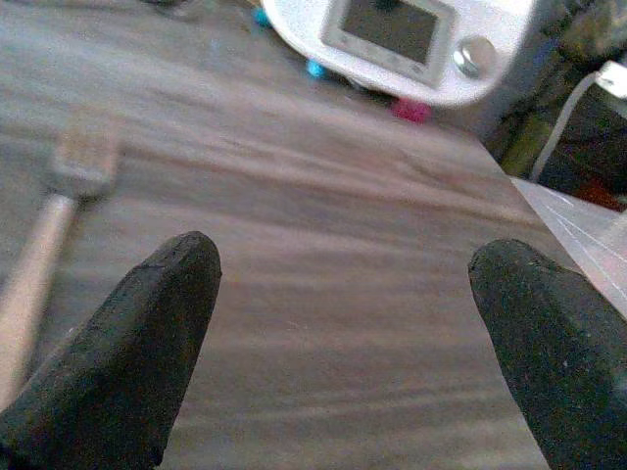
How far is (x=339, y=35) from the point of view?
0.356 m

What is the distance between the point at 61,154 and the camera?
0.569 feet

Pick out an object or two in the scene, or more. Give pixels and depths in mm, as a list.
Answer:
- fork [49, 236]: 141 mm

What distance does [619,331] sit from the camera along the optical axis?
6.2cm

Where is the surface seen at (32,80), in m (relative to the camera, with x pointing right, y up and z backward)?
(-0.149, 0.079, -0.209)

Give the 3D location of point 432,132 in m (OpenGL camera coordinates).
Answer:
(0.112, 0.090, -0.368)

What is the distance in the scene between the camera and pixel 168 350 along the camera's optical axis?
7.3 cm

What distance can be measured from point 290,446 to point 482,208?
22.6 cm

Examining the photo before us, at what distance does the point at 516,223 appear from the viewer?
0.287 m

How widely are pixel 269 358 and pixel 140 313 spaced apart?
3.14 inches

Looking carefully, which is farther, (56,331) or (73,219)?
(73,219)

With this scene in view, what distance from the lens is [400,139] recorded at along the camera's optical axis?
0.329m

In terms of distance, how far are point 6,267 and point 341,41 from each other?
1.043ft

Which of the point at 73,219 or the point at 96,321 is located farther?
the point at 73,219

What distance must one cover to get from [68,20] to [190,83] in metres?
0.100

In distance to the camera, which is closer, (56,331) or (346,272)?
(56,331)

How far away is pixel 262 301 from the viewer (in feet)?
0.508

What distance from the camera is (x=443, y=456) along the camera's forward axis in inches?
5.23
